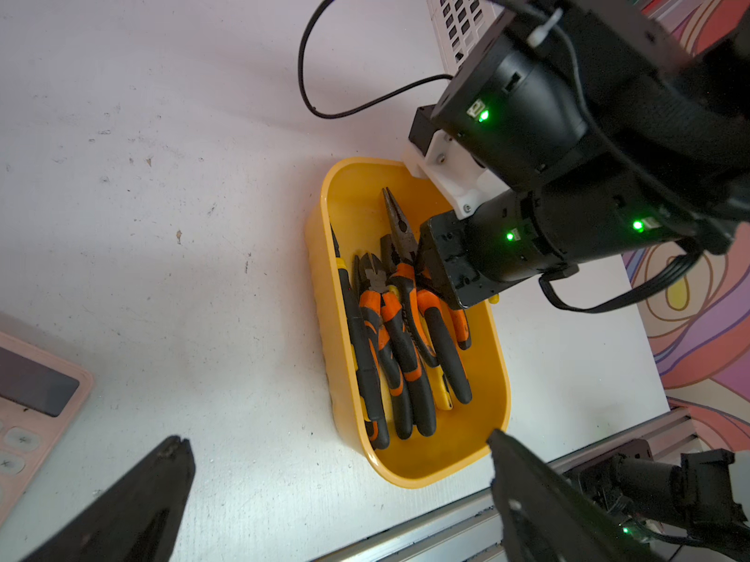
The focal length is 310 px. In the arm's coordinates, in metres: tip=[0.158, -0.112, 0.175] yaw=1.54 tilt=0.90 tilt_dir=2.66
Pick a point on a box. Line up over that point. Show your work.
Box: pixel (362, 204)
Spot straight below the gripper: (226, 414)
Error right in the image ≈ 0.115 m
Error up in the image ≈ 0.189 m
Image right, in the arm's axes = (cos(yaw), sin(yaw)) = (cos(1.54), sin(1.54)) = (0.031, 1.000)
Image up, in the arm's axes = (-sin(yaw), cos(yaw)) = (-1.000, 0.031)
Move = error right × image right + error up × image up = 0.115 × (0.031, 1.000) + 0.189 × (-1.000, 0.031) = (-0.185, 0.121) m
New position = tip + move = (0.158, -0.112) + (-0.185, 0.121) = (-0.027, 0.009) m
Distance to move = √((-0.185)² + 0.121²) = 0.221 m
Lined up already (within 0.02 m)? 0.221 ≥ 0.02, so no
